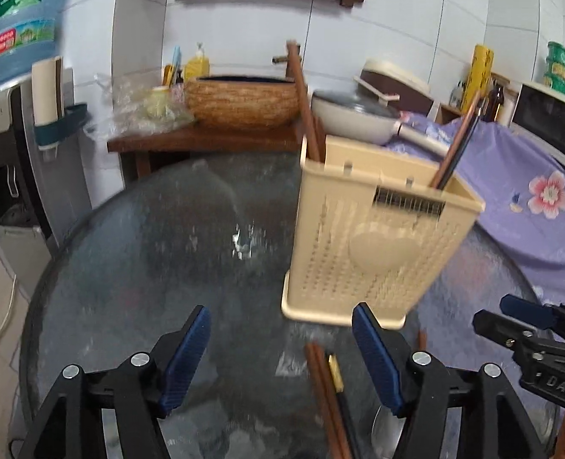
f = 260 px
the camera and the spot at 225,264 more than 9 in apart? Yes
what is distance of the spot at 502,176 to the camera 61.9 cm
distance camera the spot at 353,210 16.5 cm
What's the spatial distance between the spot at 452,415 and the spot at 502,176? 80.8 cm
